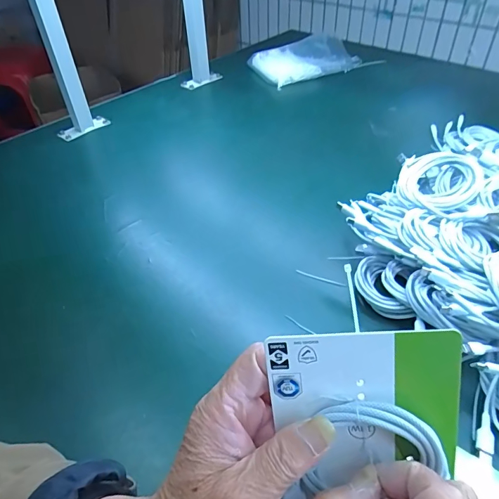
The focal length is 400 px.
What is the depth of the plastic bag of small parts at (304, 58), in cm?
97.3
